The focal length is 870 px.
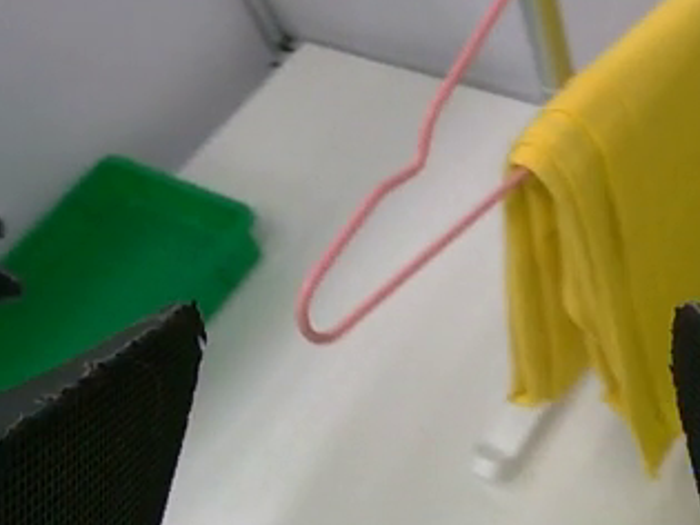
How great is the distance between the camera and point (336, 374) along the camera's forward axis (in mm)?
767

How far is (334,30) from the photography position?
3.506 ft

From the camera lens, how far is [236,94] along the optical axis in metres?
1.129

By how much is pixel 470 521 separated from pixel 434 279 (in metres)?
0.225

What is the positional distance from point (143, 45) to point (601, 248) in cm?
76.4

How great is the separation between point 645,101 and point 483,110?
0.524 m

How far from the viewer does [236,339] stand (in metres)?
0.834

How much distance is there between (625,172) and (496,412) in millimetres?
351

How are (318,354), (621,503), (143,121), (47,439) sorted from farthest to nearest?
(143,121)
(318,354)
(621,503)
(47,439)

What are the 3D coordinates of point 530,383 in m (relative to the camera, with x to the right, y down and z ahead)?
(0.098, 0.066, 0.472)

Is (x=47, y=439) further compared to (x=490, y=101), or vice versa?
(x=490, y=101)

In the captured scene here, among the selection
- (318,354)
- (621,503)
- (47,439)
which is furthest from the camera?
(318,354)

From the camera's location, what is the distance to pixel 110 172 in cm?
97.5

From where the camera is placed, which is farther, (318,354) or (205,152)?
(205,152)

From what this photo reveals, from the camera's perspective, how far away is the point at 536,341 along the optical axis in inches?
17.54

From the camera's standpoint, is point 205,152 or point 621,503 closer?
point 621,503

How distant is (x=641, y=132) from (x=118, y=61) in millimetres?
758

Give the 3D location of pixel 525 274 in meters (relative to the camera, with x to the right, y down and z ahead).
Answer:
(0.084, 0.006, 0.413)

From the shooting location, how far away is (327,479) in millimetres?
711

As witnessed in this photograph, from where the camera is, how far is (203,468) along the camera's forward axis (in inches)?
30.04

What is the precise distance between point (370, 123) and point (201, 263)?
0.809 ft

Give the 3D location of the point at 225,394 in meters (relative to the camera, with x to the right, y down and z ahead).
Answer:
(-0.108, 0.116, 0.800)

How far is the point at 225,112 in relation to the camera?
1117mm
